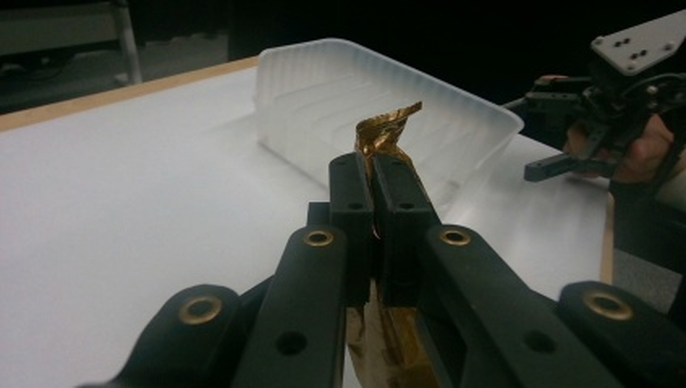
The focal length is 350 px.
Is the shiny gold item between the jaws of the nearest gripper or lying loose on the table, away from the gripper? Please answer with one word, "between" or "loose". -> Between
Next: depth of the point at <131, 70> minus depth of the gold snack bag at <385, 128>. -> 58.7 inches
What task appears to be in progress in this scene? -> The gripper appears to be handling a shiny gold wrapper near a bin, possibly to place it inside or to remove it.
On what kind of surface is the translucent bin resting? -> A white tabletop
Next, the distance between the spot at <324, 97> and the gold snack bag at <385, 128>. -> 10.8 inches
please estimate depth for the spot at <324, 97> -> 15.9 inches
